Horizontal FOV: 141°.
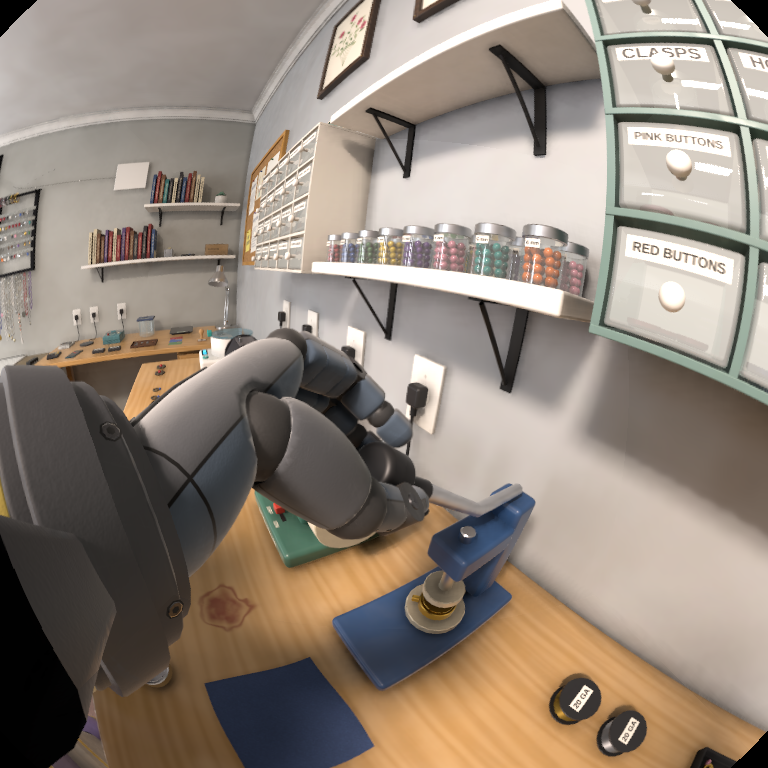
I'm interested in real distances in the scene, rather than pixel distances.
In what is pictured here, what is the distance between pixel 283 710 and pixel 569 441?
0.409 metres

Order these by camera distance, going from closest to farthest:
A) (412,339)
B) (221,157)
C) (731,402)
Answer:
(731,402)
(412,339)
(221,157)

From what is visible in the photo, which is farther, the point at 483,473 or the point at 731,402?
the point at 483,473

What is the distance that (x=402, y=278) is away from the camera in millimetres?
328

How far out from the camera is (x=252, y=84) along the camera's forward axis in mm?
1160

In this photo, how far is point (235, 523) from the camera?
0.391 metres

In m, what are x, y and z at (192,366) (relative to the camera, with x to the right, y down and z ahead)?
(-0.681, -0.062, 0.964)

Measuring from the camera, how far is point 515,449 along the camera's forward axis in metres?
0.366

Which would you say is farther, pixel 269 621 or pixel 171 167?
pixel 171 167

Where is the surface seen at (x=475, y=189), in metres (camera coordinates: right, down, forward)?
(0.125, -0.266, 0.357)

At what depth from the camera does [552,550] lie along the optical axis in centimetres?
32.0

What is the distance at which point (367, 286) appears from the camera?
60.6cm

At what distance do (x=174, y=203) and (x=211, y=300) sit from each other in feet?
2.559

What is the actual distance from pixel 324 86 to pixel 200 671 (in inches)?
52.91

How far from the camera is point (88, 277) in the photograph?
1372mm

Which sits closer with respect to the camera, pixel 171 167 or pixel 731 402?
pixel 731 402

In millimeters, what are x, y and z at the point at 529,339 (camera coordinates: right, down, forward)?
(170, -52, 335)

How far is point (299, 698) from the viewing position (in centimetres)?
18.0

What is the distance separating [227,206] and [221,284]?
0.541 meters

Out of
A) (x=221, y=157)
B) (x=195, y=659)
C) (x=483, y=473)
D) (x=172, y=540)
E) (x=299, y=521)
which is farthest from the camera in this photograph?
(x=221, y=157)

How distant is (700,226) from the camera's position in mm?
90

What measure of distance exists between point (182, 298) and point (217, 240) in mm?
488

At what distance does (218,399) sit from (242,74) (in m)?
2.192
